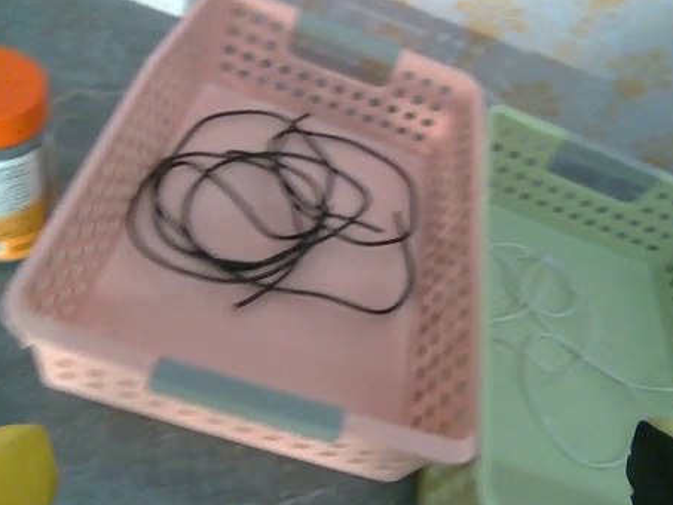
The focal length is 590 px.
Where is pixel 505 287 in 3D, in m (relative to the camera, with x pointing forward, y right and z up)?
(0.426, 0.123, -0.025)

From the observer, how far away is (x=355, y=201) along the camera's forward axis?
43.1cm

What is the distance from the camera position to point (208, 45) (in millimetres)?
425

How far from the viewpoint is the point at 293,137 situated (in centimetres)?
45.0

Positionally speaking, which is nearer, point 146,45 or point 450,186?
point 450,186

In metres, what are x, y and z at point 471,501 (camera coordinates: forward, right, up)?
(0.246, 0.056, -0.104)

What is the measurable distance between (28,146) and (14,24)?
9.06 inches

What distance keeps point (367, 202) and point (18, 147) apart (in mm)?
235

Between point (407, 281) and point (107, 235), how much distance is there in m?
0.20

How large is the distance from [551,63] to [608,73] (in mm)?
49

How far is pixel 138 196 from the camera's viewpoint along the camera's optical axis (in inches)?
14.19

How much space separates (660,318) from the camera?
461 mm

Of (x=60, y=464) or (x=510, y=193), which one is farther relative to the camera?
(x=510, y=193)

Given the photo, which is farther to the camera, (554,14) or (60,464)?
(554,14)

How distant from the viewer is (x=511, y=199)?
468 millimetres

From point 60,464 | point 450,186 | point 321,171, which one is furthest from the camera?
point 321,171

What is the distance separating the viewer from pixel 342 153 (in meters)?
0.46

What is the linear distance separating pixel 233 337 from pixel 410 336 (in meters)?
0.11

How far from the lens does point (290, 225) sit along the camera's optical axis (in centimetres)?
39.9

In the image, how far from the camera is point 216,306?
344 mm

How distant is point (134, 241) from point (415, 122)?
234 mm

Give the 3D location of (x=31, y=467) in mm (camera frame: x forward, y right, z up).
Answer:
(90, -47, -33)

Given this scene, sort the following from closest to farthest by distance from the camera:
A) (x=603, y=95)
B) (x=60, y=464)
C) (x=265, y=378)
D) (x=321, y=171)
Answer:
(x=60, y=464) < (x=265, y=378) < (x=321, y=171) < (x=603, y=95)
